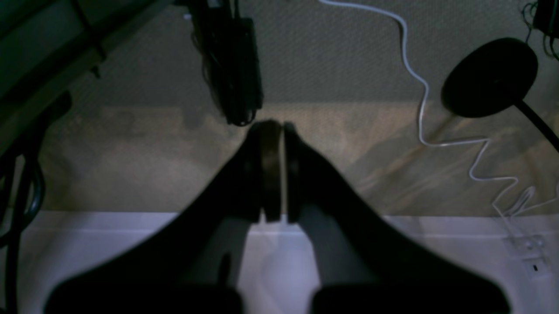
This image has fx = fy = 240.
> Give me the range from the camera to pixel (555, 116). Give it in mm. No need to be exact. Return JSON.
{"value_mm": 319}
